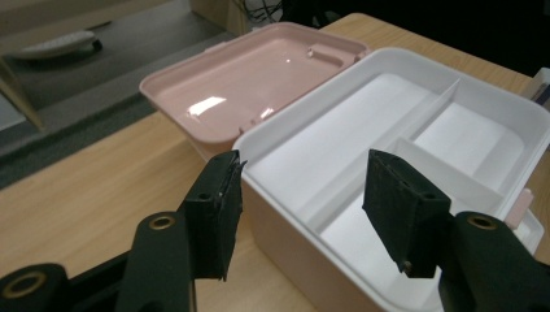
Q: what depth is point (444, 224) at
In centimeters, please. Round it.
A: 7
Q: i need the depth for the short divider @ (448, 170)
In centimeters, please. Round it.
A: 20
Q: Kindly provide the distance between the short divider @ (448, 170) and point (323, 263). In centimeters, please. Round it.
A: 11
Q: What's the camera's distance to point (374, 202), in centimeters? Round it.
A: 9
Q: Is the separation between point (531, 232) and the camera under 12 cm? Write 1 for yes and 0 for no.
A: 0
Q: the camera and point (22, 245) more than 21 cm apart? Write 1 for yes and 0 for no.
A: 1
